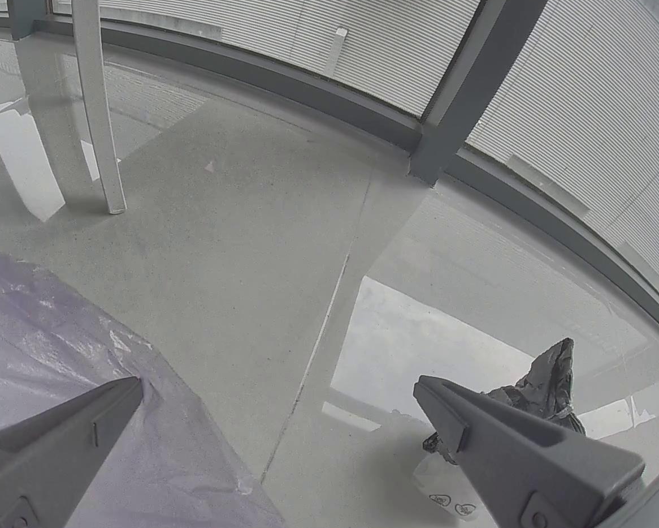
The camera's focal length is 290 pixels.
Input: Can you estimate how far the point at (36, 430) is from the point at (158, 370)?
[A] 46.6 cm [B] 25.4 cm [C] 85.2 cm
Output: [B]
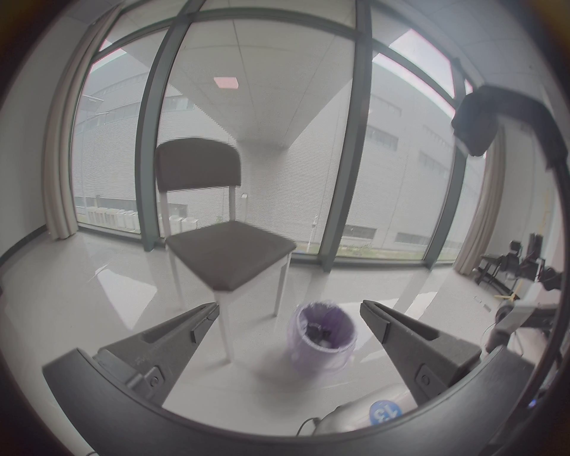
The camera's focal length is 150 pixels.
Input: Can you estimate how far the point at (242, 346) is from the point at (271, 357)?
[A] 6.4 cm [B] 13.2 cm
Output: [B]
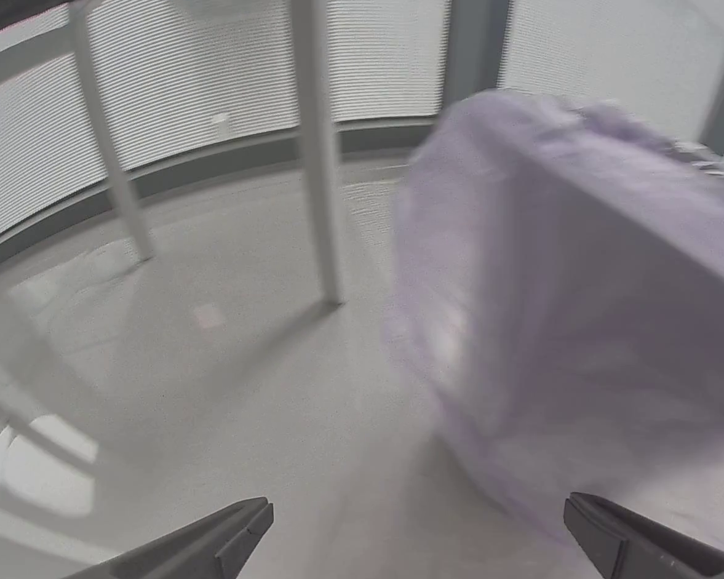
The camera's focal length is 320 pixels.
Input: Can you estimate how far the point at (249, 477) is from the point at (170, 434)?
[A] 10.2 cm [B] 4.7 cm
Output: [A]
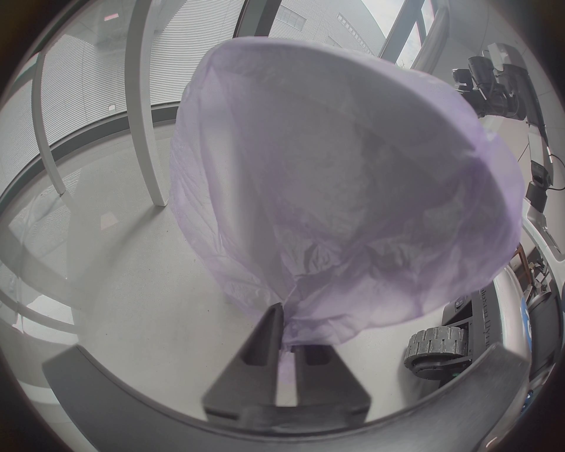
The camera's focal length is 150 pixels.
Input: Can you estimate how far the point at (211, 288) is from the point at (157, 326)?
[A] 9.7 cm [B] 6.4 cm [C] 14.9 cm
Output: [A]
